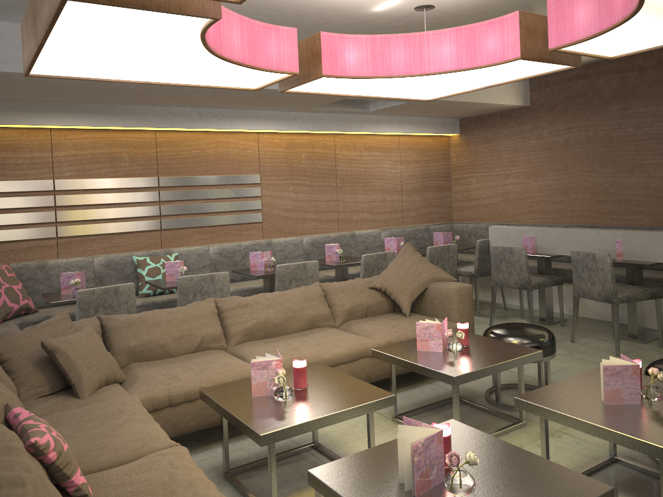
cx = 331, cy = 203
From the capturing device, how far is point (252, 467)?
275cm

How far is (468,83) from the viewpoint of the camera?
3328 millimetres

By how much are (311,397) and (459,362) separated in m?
0.84

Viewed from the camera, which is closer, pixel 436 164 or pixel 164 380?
pixel 164 380

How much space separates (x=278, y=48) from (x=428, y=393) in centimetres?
233

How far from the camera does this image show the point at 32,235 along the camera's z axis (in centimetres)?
485

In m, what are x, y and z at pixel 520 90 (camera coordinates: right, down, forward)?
(2.11, -1.26, 6.38)

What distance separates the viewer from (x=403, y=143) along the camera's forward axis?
7.12m

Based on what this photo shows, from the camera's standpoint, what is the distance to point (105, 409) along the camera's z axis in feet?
8.28

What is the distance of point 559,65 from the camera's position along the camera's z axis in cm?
293

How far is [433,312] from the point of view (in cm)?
409

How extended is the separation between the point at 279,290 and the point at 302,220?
1.88 metres

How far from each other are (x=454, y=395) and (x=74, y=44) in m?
2.30

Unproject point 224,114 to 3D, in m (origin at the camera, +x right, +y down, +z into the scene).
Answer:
(-1.05, -0.87, 5.63)

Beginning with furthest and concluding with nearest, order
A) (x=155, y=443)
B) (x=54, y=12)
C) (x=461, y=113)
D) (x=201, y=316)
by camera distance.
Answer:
(x=461, y=113)
(x=201, y=316)
(x=155, y=443)
(x=54, y=12)

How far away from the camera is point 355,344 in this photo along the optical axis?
3477mm

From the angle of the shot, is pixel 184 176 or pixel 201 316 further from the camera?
pixel 184 176

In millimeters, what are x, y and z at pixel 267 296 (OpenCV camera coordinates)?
(-422, 611, 3747)

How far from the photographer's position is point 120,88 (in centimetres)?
439

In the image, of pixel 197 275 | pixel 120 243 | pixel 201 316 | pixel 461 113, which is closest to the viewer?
pixel 201 316

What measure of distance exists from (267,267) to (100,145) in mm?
1889

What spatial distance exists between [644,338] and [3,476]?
4.61 m
